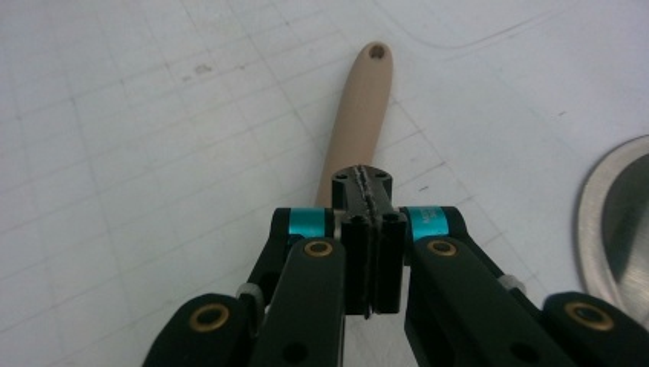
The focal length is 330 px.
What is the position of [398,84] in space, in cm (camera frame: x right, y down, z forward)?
(3.9, -5.1, 17.3)

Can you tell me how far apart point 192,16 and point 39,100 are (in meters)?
0.090

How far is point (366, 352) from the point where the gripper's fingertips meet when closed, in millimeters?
54

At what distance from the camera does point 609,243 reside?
13.5 centimetres

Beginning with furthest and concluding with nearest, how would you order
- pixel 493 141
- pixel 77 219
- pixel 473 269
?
pixel 493 141 → pixel 77 219 → pixel 473 269

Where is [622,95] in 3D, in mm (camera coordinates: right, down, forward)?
(157, -46, 174)

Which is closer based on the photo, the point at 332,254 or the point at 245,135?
the point at 332,254

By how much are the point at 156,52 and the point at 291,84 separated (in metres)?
0.077

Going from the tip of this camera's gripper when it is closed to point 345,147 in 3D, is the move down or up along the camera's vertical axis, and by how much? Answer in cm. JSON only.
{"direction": "up", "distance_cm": 2.2}

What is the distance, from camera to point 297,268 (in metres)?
0.063

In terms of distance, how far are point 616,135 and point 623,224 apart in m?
0.050

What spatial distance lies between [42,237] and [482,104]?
0.681ft

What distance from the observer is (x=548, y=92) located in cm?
17.4

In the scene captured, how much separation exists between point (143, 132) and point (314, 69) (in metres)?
0.090

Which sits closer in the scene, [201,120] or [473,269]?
[473,269]

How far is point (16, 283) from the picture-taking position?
0.126 m

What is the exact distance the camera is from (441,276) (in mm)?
61

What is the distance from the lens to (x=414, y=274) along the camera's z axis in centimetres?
7.0

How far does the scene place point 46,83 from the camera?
168 mm

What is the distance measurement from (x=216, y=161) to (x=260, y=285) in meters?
0.090

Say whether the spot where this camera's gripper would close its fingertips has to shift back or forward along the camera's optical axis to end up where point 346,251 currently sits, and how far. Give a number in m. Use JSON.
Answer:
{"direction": "back", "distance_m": 0.035}

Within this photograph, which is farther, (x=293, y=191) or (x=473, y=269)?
(x=293, y=191)

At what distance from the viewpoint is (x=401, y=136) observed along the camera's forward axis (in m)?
0.159

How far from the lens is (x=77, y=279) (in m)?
0.127

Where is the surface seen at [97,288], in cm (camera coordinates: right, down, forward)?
(-8.6, 4.0, 12.5)

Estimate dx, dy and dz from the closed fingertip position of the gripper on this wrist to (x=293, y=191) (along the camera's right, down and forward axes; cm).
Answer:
(-2.2, -0.3, 3.2)

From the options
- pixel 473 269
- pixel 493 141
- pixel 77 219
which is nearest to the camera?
pixel 473 269
